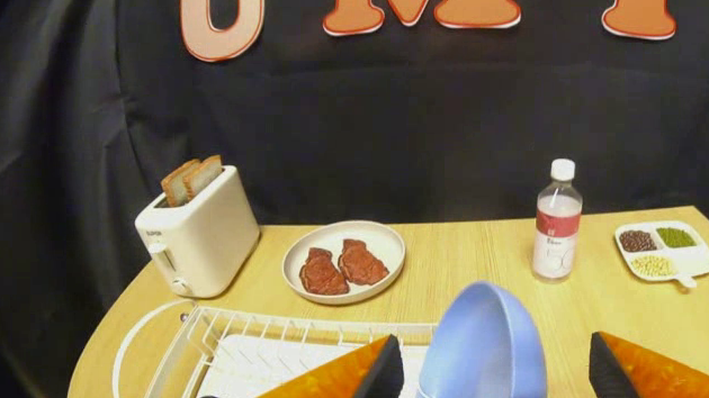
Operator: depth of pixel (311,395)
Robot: approximately 103 mm
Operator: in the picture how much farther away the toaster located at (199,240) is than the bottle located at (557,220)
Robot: approximately 122 mm
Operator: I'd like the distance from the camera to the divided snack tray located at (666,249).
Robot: approximately 384 mm
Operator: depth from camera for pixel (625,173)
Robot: approximately 562 mm
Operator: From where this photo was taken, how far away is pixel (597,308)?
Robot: approximately 362 mm
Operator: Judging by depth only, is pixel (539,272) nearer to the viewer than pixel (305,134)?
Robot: yes
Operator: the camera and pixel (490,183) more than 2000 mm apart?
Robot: no
